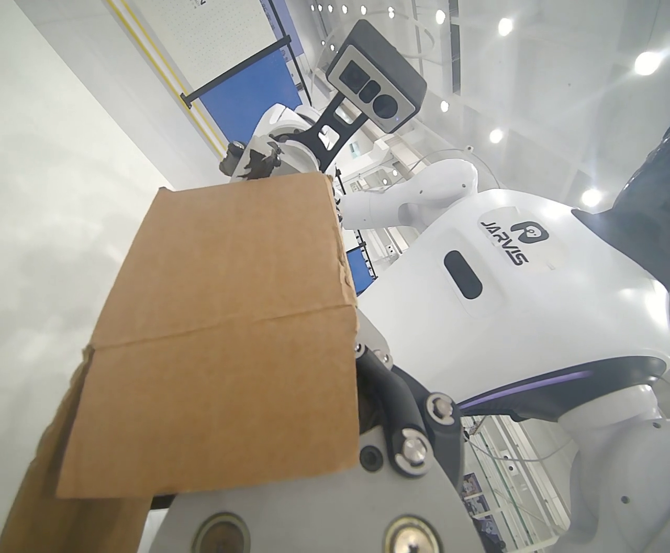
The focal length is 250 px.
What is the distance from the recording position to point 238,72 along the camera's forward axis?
2284mm

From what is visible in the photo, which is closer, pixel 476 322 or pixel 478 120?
pixel 476 322

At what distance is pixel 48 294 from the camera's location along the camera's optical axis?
26.5 centimetres

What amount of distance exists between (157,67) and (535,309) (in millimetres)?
3145

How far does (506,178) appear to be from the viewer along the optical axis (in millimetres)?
4468

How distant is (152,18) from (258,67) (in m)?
0.95

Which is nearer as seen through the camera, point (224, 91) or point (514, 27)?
point (224, 91)

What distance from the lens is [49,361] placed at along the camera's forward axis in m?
0.24

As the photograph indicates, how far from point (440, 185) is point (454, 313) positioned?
0.22 m

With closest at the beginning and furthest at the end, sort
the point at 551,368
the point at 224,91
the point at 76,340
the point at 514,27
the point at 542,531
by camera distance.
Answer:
the point at 551,368
the point at 76,340
the point at 224,91
the point at 514,27
the point at 542,531

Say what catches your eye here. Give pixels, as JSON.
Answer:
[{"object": "carton", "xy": [225, 324]}]

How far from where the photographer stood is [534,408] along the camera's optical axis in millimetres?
262

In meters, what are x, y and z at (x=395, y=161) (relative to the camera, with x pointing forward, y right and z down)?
(5.971, 1.828, -2.901)

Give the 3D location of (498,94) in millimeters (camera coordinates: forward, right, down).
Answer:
(3842, 2923, -3059)

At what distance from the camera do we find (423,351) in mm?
303

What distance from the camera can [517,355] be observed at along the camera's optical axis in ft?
0.77

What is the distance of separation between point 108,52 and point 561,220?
2.61 metres

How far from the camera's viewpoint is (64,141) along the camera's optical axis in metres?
0.35
